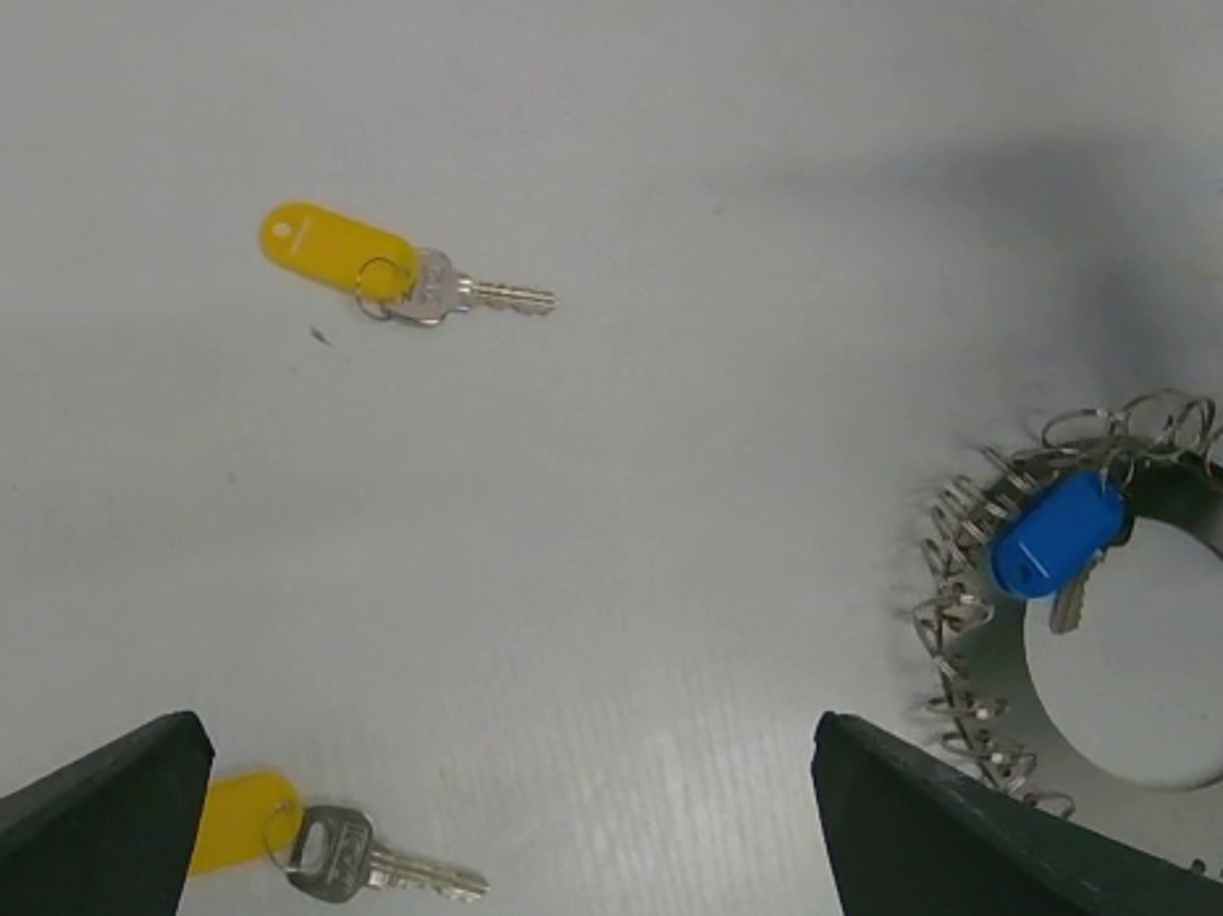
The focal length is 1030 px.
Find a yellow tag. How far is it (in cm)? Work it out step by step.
Position in the image: (345, 255)
Opposite edges: (263, 222), (412, 280)
Apparent size = √((412 − 263)² + (280 − 222)²) = 160 px
True size ≈ 4.9 cm
Depth = focal length × true size ÷ apparent size = 1030 × 4.9 ÷ 160 = 31.5 cm
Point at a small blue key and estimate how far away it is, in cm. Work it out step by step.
Position in the image: (1079, 518)
Opposite edges: (1032, 508), (1084, 567)
Apparent size = √((1084 − 1032)² + (567 − 508)²) = 79 px
True size ≈ 2.4 cm
Depth = focal length × true size ÷ apparent size = 1030 × 2.4 ÷ 79 = 31.3 cm
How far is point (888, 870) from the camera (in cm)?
12.1
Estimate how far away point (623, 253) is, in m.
0.322
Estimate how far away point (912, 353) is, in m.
0.328
